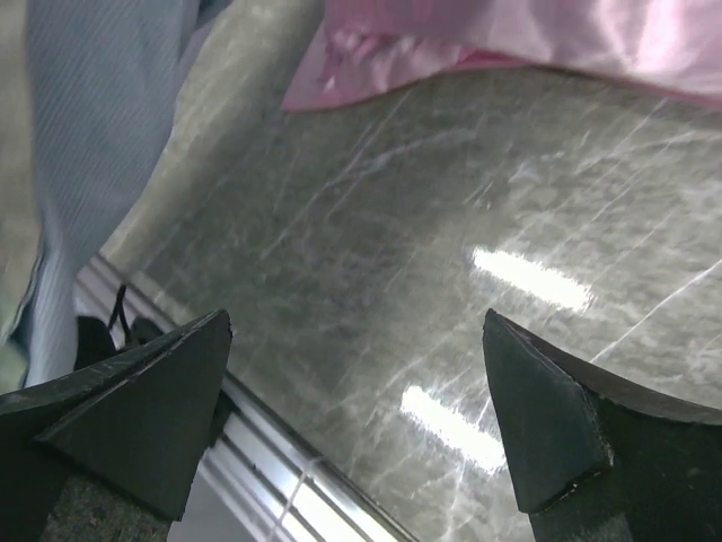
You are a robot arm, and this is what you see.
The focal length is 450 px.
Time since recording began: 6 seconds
Which is closer to where the photo was taken from, the spot at x=694, y=445 or the point near x=508, y=34? Format: JSON
=> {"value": "spot at x=694, y=445"}
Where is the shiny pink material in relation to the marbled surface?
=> The shiny pink material is lying on the marbled surface, at the top of the picture.
Is the spot at x=308, y=447 more remote from the camera than the spot at x=241, y=89? Format: JSON
=> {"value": false}
I'm trying to tell which is farther from the camera, the spot at x=450, y=250 or the spot at x=251, y=58. Format: JSON
=> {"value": "spot at x=251, y=58"}
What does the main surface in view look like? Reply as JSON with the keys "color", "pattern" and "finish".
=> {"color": "grey-green", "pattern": "marbled with pale veins", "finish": "glossy"}
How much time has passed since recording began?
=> 6 seconds
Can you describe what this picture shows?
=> Two dark gripper fingers reach over a glossy, veined grey-green surface, with shiny pink material at the top, blue-grey fabric at the left and a silvery ridged edge at the lower left.
